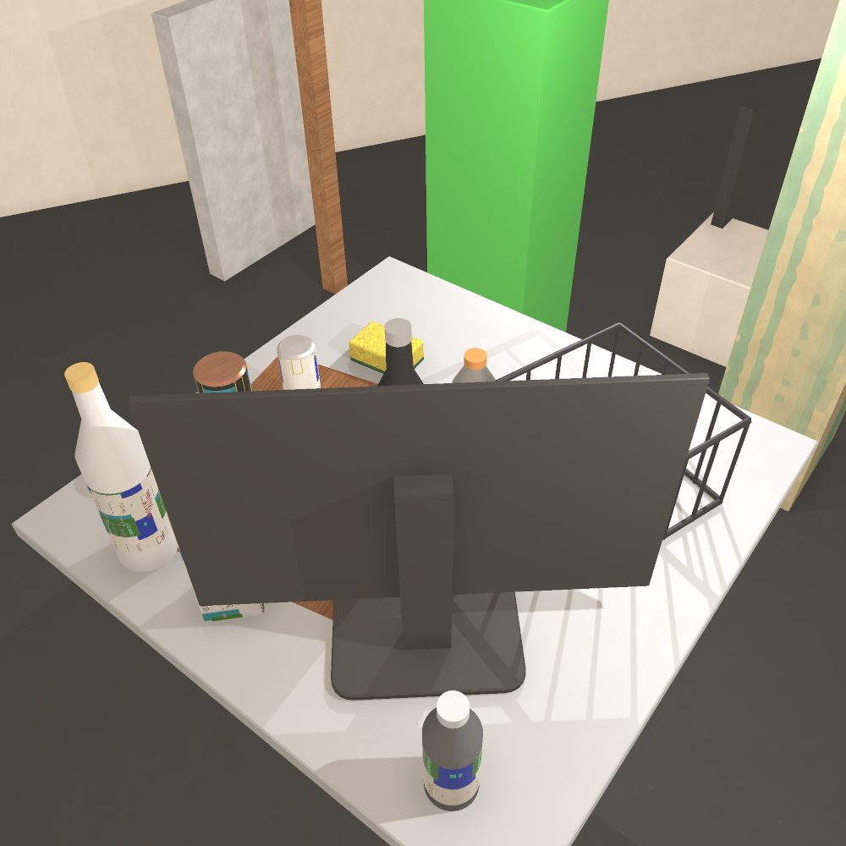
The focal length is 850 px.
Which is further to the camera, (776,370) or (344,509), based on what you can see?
(776,370)

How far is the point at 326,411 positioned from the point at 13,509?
1.737 meters

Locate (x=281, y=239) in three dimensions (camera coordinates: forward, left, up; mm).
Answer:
(3015, 502, 648)

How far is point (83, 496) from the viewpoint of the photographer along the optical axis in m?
1.167

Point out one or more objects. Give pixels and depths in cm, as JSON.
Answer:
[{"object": "bottle", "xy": [452, 752], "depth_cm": 77.5}]

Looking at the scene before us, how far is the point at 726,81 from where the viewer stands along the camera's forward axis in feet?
13.044

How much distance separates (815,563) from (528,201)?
110.0cm

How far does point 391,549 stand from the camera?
0.888 metres

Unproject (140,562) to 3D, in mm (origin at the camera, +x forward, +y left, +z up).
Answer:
(1060, 351, -173)

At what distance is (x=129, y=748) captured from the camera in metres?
1.721

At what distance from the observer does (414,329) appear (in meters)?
1.418

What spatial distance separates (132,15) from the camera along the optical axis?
9.587 ft

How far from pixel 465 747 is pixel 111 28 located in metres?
2.926

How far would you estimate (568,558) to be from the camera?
2.994 feet

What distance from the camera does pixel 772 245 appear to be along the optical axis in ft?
5.751

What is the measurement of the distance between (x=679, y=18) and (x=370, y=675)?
143.21 inches

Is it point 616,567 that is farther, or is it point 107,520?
point 107,520

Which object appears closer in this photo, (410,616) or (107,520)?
(410,616)
